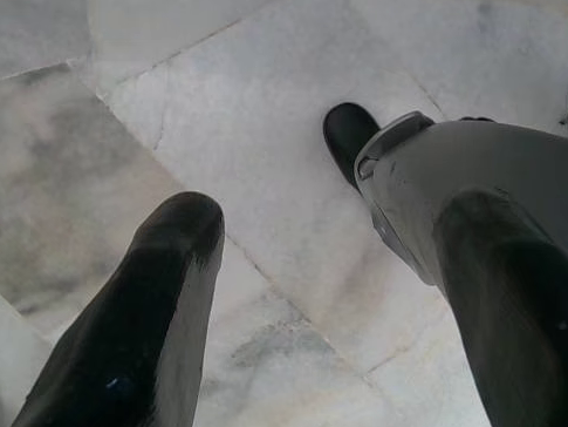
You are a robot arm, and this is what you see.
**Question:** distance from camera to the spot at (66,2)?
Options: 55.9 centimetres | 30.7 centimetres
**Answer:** 55.9 centimetres

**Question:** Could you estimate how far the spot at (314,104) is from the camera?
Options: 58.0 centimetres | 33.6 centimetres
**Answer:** 58.0 centimetres

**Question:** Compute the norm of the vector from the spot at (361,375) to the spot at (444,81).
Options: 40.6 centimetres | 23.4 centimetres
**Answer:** 40.6 centimetres

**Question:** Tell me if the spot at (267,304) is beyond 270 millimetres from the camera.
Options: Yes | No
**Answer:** Yes

